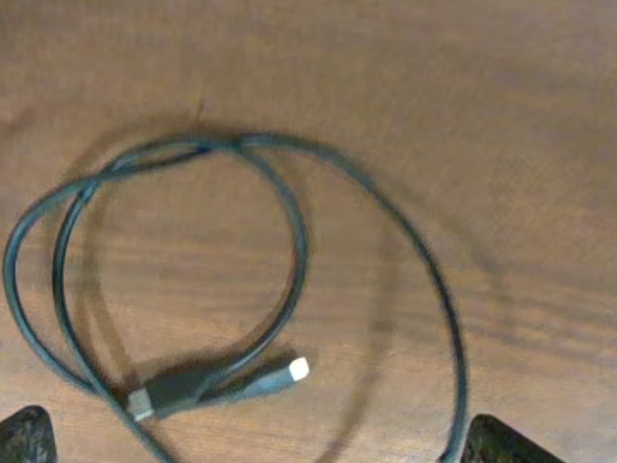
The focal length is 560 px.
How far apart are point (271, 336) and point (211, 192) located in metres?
0.086

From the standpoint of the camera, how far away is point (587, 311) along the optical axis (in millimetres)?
326

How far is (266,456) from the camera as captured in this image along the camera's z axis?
295 mm

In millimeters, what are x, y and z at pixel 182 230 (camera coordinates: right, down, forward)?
(-70, 0, 304)

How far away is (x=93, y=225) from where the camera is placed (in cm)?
29.9

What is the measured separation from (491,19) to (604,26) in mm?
70

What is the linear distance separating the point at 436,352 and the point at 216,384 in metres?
0.122

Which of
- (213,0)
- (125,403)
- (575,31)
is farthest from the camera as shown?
(575,31)

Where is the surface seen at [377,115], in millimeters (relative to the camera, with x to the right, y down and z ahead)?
(39, -66, 325)

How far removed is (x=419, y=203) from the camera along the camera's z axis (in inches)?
12.67

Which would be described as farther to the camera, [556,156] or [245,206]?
[556,156]

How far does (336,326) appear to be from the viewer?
0.308m

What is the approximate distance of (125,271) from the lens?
0.977ft

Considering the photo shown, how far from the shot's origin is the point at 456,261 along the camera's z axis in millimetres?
320

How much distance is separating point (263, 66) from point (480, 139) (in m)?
0.133

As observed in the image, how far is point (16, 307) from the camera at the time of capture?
11.32 inches

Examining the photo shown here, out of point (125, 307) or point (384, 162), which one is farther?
point (384, 162)

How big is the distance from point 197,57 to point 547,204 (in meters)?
0.218

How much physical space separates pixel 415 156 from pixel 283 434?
17.2 cm

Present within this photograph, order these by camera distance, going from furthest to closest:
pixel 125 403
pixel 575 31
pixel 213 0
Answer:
pixel 575 31, pixel 213 0, pixel 125 403

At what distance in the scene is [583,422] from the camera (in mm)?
318

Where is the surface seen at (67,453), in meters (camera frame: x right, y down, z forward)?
(-0.128, 0.118, 0.283)

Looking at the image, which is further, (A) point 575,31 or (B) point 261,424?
(A) point 575,31
